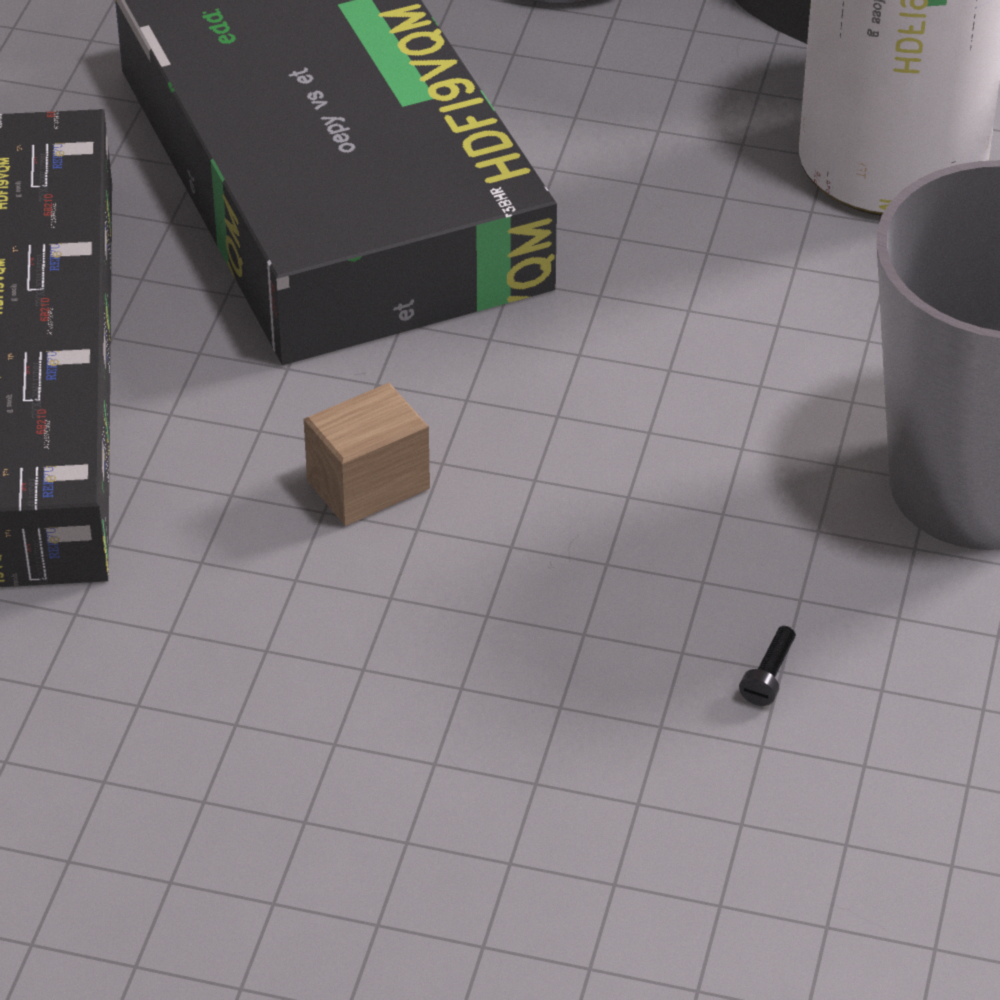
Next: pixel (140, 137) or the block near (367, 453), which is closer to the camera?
The block near (367, 453).
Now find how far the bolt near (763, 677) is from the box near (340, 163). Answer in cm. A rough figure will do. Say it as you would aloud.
Twenty-four centimetres.
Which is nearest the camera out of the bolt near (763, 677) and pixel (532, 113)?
The bolt near (763, 677).
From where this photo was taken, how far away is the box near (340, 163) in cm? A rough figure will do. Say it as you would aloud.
One hundred nine centimetres.
